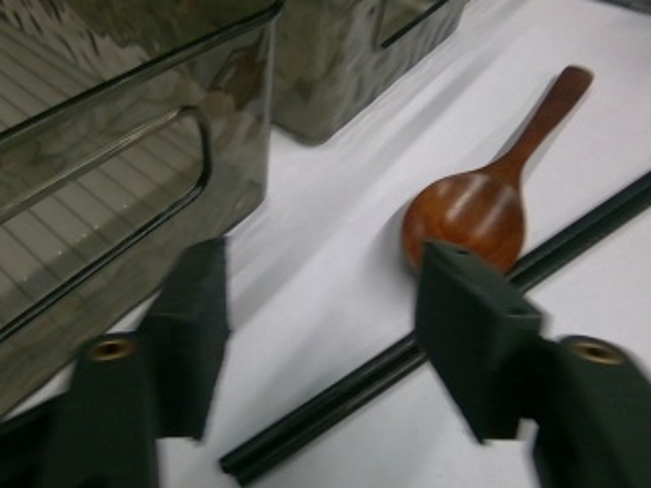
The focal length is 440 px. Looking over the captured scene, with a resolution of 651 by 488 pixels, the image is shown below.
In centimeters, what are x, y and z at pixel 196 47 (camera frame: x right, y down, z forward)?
(-3.0, -4.6, 10.1)

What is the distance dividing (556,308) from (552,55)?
7.35 inches

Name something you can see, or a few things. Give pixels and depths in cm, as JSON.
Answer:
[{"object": "brown wooden spoon", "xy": [472, 210], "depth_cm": 16.4}]

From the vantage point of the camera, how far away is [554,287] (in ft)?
0.564

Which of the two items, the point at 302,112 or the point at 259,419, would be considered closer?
the point at 259,419

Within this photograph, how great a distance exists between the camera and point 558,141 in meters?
0.228

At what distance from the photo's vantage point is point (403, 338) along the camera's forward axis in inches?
5.92

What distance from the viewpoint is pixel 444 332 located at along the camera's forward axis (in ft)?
0.284

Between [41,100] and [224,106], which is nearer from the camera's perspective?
[224,106]

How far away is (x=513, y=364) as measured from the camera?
0.238 feet

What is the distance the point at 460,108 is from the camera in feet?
0.773

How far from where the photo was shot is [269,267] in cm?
16.2

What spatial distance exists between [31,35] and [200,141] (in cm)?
18.0

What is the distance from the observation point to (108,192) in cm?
16.3

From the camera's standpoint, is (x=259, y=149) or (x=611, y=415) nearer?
(x=611, y=415)

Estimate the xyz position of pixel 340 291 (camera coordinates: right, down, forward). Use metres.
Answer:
(0.005, 0.017, 0.159)

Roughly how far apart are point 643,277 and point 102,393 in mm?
196

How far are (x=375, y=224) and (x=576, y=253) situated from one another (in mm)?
79
